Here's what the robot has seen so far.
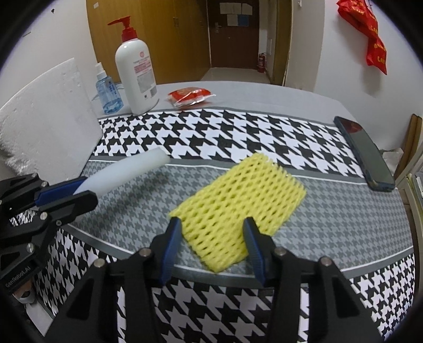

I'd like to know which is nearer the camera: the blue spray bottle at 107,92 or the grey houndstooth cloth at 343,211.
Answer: the grey houndstooth cloth
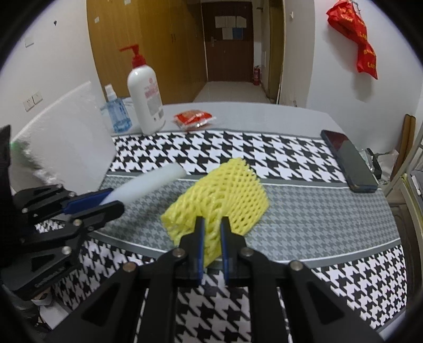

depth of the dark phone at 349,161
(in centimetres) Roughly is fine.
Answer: 21 cm
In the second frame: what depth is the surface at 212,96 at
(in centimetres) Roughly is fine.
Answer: 251 cm
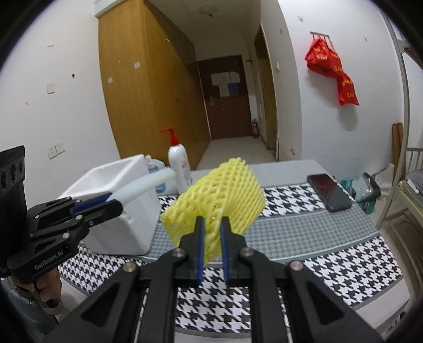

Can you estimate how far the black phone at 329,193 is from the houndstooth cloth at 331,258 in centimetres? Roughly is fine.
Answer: 19 cm
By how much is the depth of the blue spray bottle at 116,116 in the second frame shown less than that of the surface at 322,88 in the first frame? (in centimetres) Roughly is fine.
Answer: 50 cm
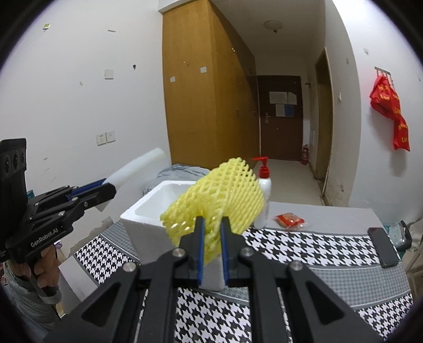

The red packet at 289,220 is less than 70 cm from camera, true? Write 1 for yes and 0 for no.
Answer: 1
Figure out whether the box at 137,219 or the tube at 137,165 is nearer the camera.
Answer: the tube
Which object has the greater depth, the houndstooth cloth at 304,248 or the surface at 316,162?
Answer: the surface at 316,162
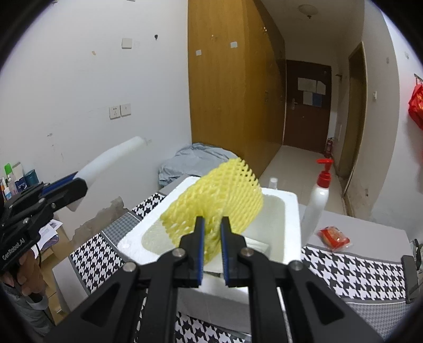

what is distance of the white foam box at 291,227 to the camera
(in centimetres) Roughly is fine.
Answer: 16 cm
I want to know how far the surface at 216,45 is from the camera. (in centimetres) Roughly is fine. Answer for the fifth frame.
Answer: 106 cm
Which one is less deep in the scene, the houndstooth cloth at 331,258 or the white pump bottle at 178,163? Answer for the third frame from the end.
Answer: the houndstooth cloth
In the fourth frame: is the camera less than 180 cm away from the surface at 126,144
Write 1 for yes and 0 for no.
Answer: 1
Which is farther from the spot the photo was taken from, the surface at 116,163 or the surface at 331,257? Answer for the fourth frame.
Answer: the surface at 116,163
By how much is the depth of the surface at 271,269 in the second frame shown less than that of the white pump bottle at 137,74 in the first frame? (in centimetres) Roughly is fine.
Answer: 14 cm
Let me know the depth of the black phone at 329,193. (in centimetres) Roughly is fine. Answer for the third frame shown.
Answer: 33 cm
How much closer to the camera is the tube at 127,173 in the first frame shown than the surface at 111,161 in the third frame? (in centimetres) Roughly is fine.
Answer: 136 cm
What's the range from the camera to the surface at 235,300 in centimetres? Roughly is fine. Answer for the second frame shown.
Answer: 12 cm
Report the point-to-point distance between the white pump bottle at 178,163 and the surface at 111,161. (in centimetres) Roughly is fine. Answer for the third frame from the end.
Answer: 144 cm
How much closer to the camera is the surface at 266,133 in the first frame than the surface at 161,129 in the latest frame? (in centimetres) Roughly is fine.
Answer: 107 cm
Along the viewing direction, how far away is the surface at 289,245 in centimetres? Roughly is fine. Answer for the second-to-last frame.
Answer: 35 cm
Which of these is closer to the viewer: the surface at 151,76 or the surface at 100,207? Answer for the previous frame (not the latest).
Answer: the surface at 100,207
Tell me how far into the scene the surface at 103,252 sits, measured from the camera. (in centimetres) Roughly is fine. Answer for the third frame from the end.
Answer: 29 cm
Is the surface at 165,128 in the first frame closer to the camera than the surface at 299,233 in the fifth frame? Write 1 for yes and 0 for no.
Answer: 0
